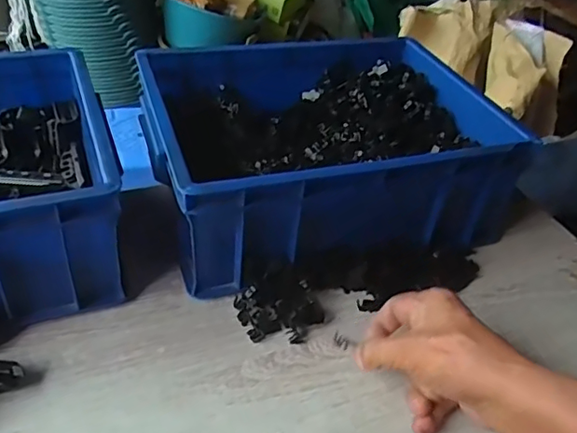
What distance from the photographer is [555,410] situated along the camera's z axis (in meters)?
0.33

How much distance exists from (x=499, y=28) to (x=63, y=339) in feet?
4.55

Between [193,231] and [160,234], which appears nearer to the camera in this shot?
[193,231]

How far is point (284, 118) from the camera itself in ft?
2.13

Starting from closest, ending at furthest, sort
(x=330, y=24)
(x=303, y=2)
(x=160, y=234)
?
(x=160, y=234) → (x=303, y=2) → (x=330, y=24)

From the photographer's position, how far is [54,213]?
1.320 feet

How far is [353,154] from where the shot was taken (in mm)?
552

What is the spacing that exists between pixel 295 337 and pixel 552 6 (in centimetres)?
111.9

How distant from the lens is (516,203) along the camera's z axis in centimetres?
62.1

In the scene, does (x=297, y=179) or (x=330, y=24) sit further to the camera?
(x=330, y=24)

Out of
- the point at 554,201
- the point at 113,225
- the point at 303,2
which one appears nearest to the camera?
the point at 113,225

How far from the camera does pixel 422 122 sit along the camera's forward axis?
23.78 inches

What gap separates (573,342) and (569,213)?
20.42 inches

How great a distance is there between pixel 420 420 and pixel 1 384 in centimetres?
30.1

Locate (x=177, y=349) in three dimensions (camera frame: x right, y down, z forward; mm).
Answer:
(-90, 108, 460)

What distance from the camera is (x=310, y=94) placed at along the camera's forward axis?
666 mm

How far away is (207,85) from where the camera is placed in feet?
2.08

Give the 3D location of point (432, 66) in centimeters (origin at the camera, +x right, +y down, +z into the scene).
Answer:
(16.8, -17.4, 65.1)

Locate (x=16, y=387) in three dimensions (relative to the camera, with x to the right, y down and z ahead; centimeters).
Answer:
(-20.1, 12.7, 42.1)

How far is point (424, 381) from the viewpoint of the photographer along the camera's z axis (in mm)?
382

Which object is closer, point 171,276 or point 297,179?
point 297,179

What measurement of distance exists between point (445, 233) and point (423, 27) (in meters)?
1.22

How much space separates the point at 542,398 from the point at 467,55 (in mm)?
1468
